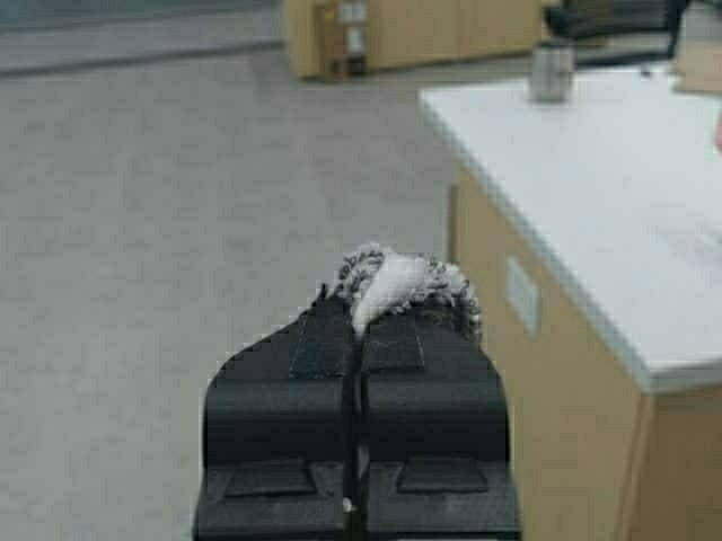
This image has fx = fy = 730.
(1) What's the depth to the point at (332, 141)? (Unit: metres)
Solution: 3.48 m.
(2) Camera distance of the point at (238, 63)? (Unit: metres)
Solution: 4.74 m.
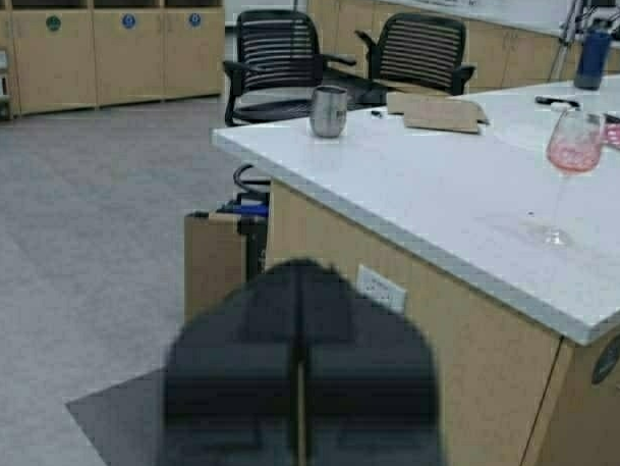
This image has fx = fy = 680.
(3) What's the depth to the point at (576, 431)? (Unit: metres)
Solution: 1.09 m.
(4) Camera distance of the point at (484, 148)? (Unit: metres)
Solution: 1.55 m.
